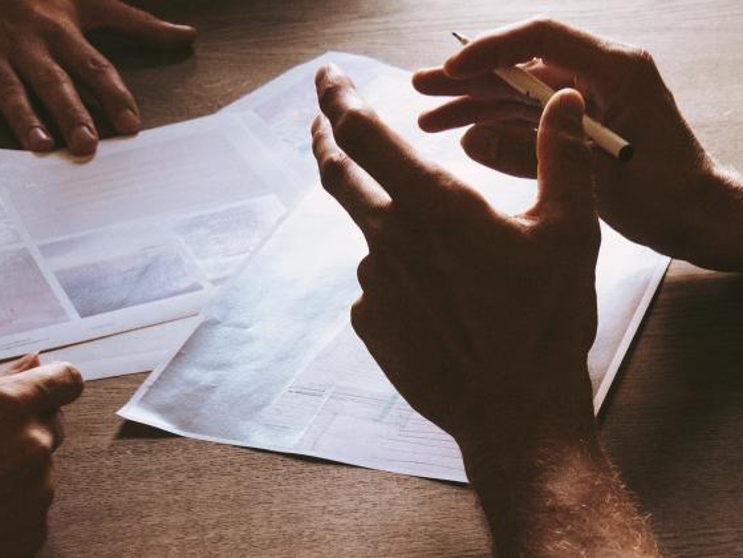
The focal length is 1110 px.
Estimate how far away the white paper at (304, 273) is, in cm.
75.2
